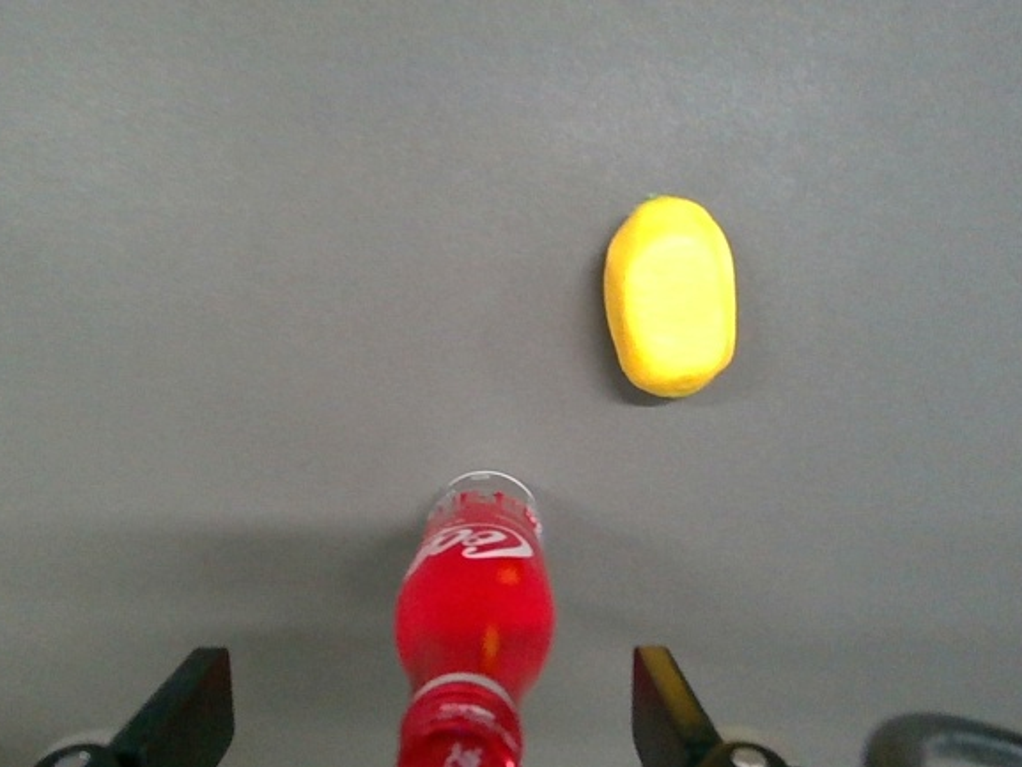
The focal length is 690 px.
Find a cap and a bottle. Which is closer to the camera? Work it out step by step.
Cap: at (461, 734), depth ≈ 14.5 cm
Bottle: at (477, 601), depth ≈ 19.5 cm
Comparison: 14.5 < 19.5
Closer to the camera: cap
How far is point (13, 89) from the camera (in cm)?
30.1
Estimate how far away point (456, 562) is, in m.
0.21
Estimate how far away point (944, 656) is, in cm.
33.0
